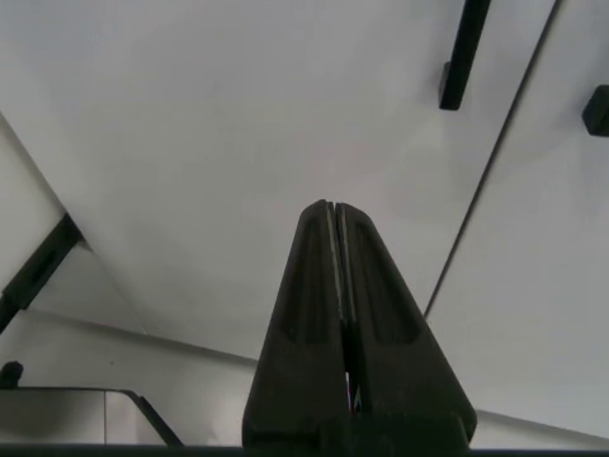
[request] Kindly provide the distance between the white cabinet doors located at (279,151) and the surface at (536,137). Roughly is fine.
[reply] 159 mm
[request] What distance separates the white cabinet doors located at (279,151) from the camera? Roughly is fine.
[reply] 284 mm
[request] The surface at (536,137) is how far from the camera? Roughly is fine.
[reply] 237 mm
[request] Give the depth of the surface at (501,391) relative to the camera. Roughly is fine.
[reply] 521 mm
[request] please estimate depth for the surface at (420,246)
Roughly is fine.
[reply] 336 mm
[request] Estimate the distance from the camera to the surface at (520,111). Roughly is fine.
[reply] 227 mm
